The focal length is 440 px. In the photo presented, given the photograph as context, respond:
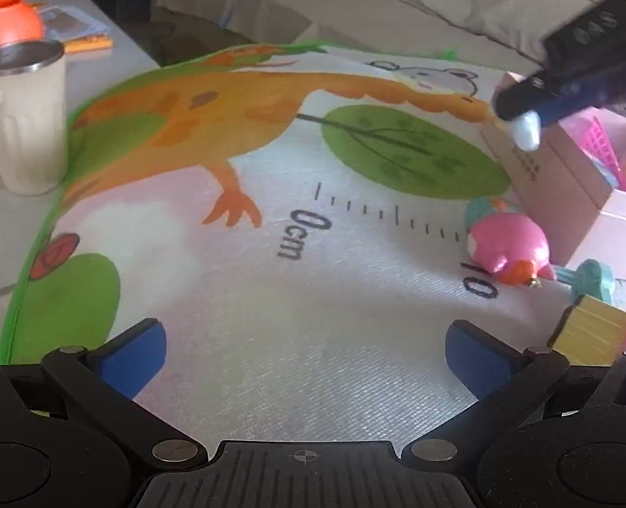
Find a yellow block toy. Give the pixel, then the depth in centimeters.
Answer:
(593, 328), 17.4 centimeters

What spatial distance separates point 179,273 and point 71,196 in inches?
7.60

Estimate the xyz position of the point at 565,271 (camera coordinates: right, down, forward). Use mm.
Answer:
(157, 14, 242)

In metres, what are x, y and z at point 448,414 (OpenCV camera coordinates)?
(0.056, 0.068, 0.170)

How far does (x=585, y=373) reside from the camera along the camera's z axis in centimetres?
8.4

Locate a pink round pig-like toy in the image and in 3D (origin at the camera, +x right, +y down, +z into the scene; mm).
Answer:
(510, 249), at (108, -1, 224)

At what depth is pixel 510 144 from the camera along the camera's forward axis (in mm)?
339

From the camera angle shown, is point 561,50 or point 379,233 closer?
point 561,50

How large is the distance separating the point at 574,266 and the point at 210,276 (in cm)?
22.7

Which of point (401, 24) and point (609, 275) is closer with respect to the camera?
point (609, 275)

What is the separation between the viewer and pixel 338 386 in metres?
0.170

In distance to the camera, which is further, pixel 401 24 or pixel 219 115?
pixel 401 24

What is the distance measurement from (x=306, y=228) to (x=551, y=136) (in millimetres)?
199

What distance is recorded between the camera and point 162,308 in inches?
7.26

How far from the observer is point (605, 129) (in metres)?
0.379

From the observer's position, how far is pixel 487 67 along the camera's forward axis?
88.5cm

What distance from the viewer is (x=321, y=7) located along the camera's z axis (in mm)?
1079

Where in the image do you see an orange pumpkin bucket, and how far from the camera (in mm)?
(0, 25), 441 mm

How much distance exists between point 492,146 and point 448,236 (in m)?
0.160

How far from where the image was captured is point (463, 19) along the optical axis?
1.289 meters
